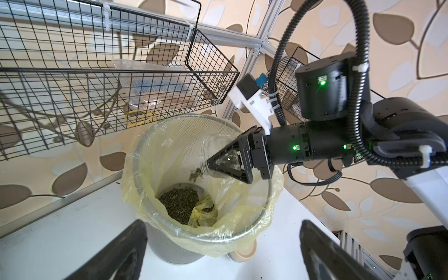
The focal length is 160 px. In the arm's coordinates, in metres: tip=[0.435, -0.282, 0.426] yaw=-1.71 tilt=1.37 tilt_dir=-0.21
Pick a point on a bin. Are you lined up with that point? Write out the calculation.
Bin: pixel (181, 201)
Going straight down, the gripper lands: below the picture
Error right in the picture ~ -0.002 m
Error up in the picture ~ 0.225 m
Picture right, in the arm's axes = (cos(yaw), sin(yaw)) = (cos(-1.71), sin(-1.71)) = (-0.139, -0.990)
Picture up, in the arm's axes = (-sin(yaw), cos(yaw)) = (0.990, -0.139)
Move = error right * picture right + error up * picture up = -0.002 * (-0.139, -0.990) + 0.225 * (0.990, -0.139) = (0.223, -0.029) m
Target = tip + move = (0.435, -0.282) + (0.223, -0.029) = (0.658, -0.311) m
Distance to move = sqrt(0.223**2 + (-0.029)**2) = 0.225 m
Lined up (within 0.02 m)? 0.225 >= 0.02, so no
